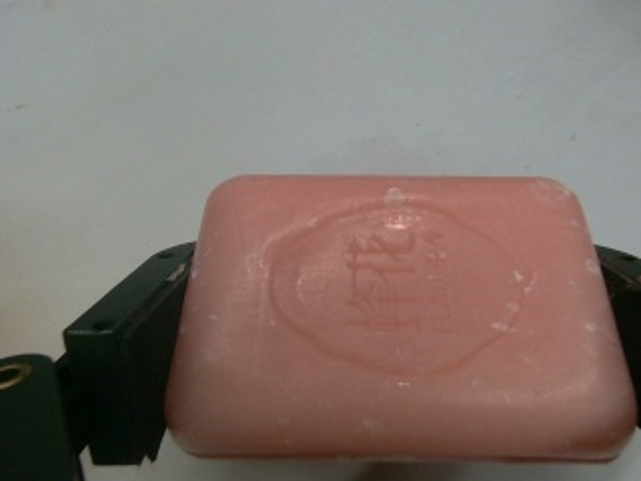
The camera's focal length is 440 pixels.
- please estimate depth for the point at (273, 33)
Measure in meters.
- 0.195 m.
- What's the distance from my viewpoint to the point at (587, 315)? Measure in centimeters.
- 7.0 cm.
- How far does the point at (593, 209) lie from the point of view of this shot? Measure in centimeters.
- 14.1 cm.
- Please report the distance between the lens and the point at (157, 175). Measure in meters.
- 0.157 m.
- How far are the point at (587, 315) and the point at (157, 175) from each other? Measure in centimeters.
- 13.9 cm.
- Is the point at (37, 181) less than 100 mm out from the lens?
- No.
